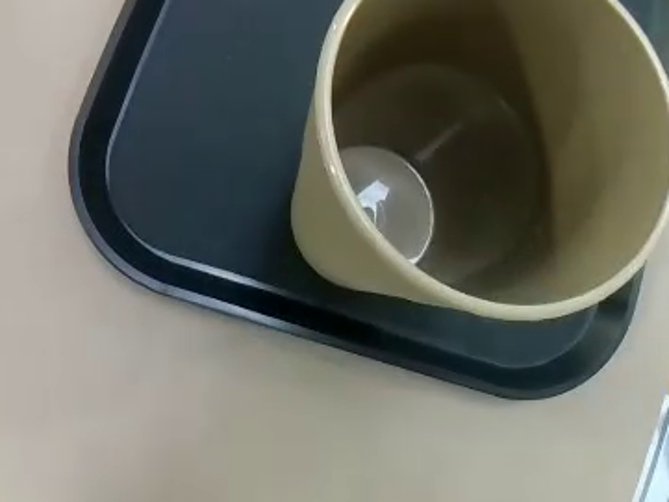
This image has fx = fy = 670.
Please estimate how far the spot at pixel (x=610, y=176) lies from the spot at pixel (x=67, y=493). Give it in centimetres.
=> 24 cm
Does the spot at pixel (x=610, y=176) appear deeper in the image than the spot at pixel (x=117, y=299)?
=> nope
Camera-to-spot at pixel (x=15, y=241) range? Give it in centimetres.
=> 27 cm
Say the depth of the spot at pixel (x=547, y=349). Give it in centimetres.
=> 30 cm
Work out how far the spot at pixel (x=47, y=206) is from the camera's viewpoint. Give it in centimetres.
=> 27 cm
What's the z-distance of the spot at pixel (x=152, y=147) from the camera? Give it in centimetres.
=> 28 cm
What's the distance to the spot at pixel (x=67, y=493) from the camera position? Give it in centimetres.
=> 26 cm
What distance separates the spot at pixel (x=47, y=206) from the spot at pixel (x=117, y=299)? Give it in centimetres.
=> 5 cm
